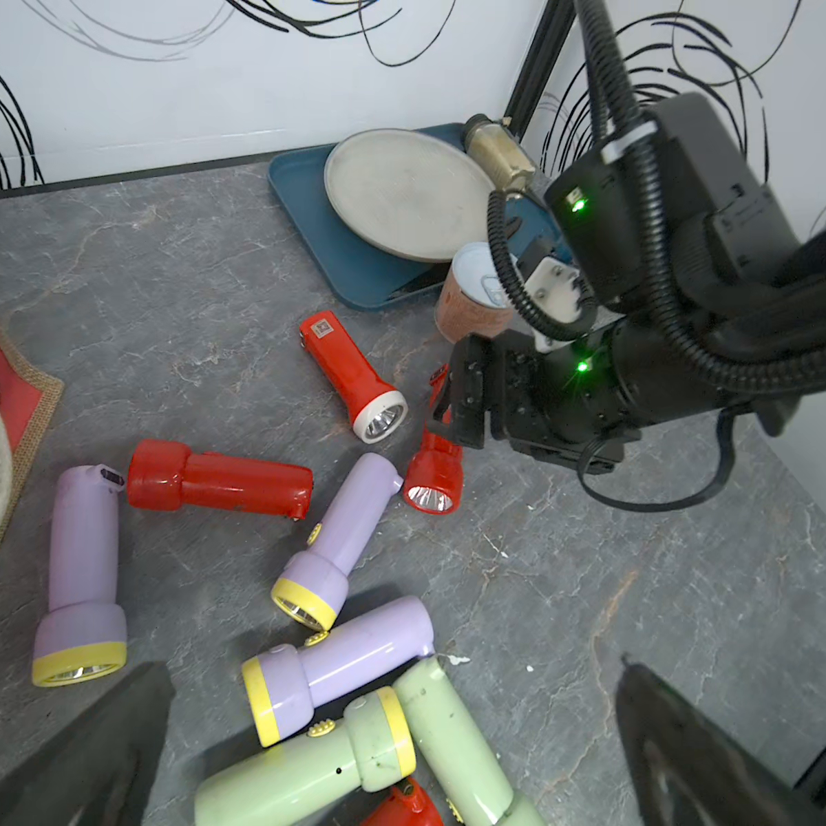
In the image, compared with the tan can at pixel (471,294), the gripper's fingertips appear lower.
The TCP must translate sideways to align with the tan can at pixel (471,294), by 7 cm right.
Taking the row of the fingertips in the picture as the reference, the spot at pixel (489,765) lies below it.
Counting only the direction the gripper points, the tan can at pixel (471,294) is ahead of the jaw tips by 35 cm.
